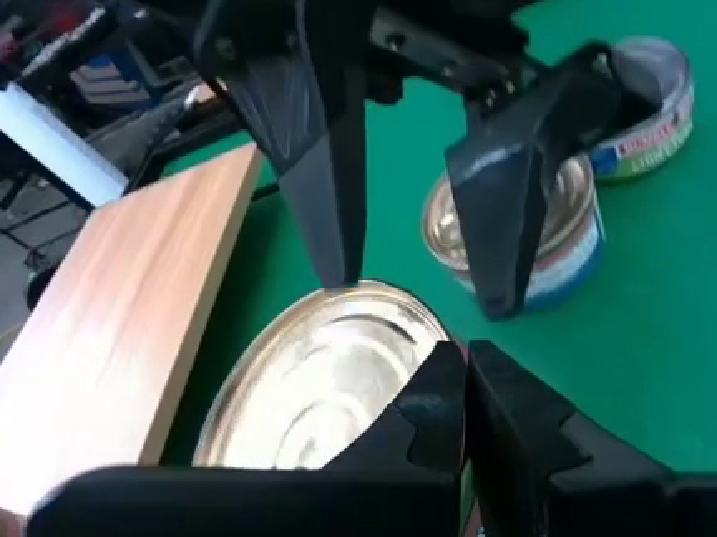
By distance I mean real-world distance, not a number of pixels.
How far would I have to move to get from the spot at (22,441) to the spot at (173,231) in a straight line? 0.162m
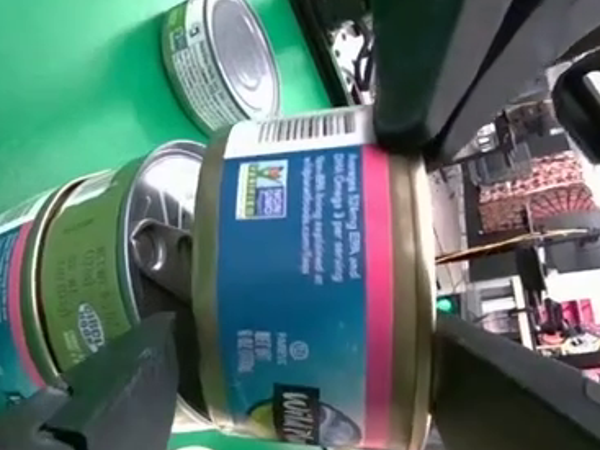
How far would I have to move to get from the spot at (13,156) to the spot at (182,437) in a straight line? 0.143m
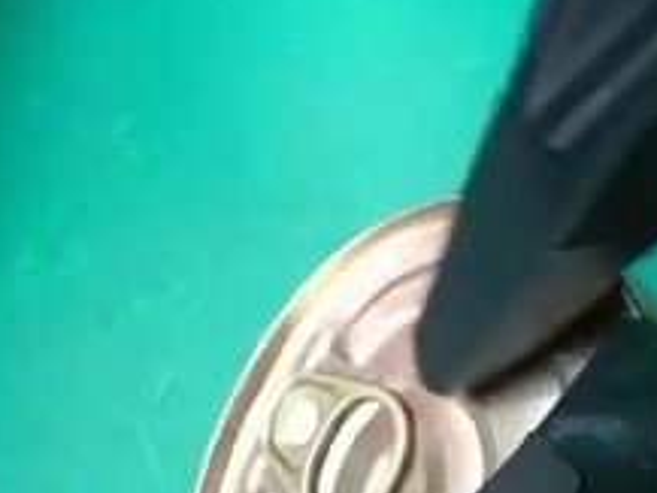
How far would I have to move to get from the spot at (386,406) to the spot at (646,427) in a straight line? 0.059m
